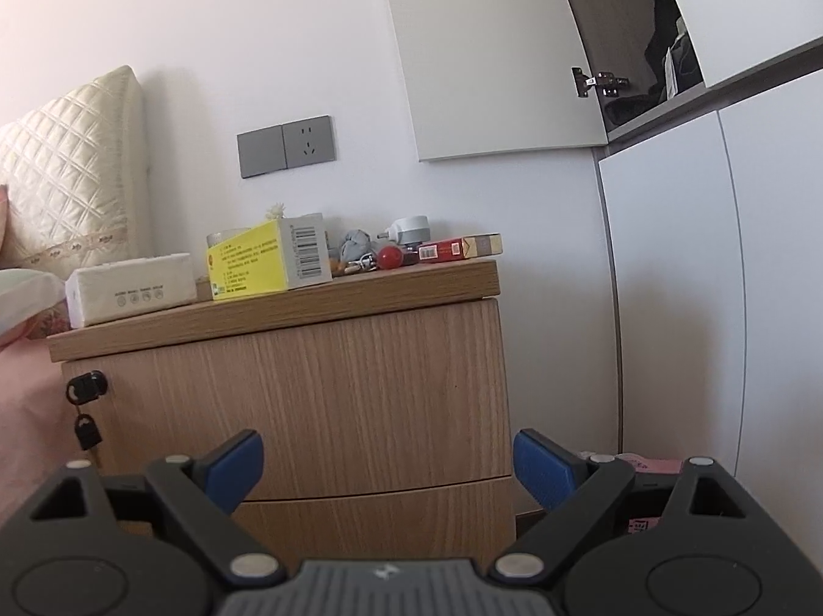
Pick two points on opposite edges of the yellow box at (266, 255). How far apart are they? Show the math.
Physical size ≈ 5.1 cm
Edge pixels: (262, 223), (272, 291)
Size in pixels = sqrt((272 - 262)^2 + (291 - 223)^2) = 69 px
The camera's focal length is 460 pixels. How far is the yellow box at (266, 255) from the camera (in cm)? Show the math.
Distance = focal length * physical size / size in pixels = 460 * 5.1 / 69 = 34.0 cm
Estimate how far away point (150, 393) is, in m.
0.346
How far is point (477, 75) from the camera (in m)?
0.698
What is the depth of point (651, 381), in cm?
67.0
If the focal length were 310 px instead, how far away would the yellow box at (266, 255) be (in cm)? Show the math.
Distance = focal length * physical size / size in pixels = 310 * 5.1 / 69 = 22.9 cm
